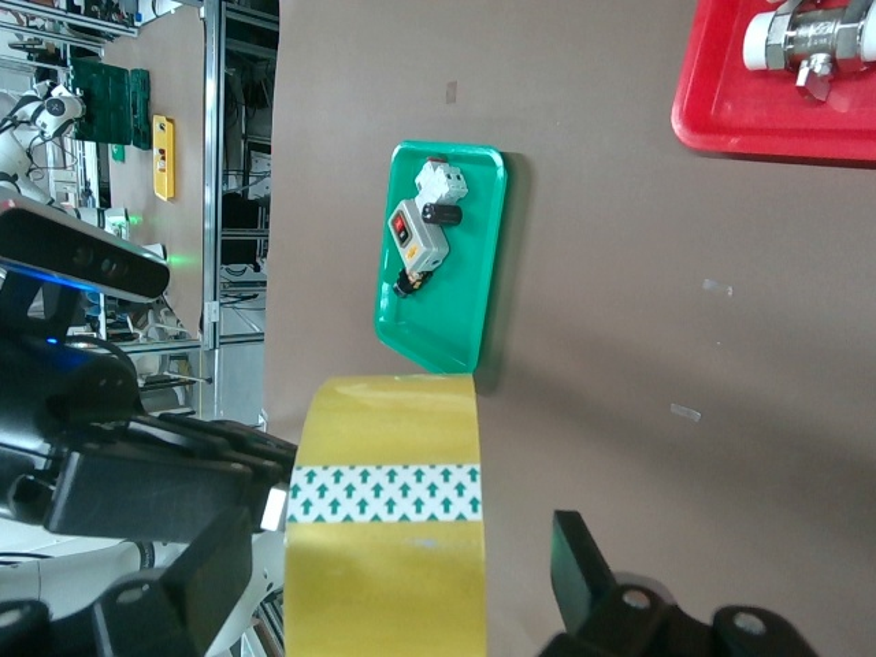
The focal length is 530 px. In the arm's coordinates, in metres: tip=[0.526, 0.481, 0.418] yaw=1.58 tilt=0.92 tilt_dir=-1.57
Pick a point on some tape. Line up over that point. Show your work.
Tape: at (389, 548)
Spot straight below the gripper: (840, 367)
Offset right in the picture: about 0.026 m (as if seen from straight overhead; perspective puts the point's pixel left of the landing spot)
Offset up in the picture: about 0.010 m (as if seen from straight overhead; perspective puts the point's pixel below the landing spot)
Picture right, in the arm's axes = (cos(yaw), sin(yaw)) = (cos(1.58), sin(1.58)) = (-0.009, 1.000)
Picture up, in the arm's axes = (-sin(yaw), cos(yaw)) = (-1.000, -0.009)
Move = offset right * picture right + offset up * picture up = 0.026 * (-0.009, 1.000) + 0.010 * (-1.000, -0.009) = (-0.010, 0.026) m
New position = tip + move = (0.526, 0.481) + (-0.010, 0.026) = (0.516, 0.507) m
Distance to move = sqrt((-0.010)^2 + 0.026^2) = 0.028 m
Lined up to begin with (within 0.02 m)? 0.028 >= 0.02, so no
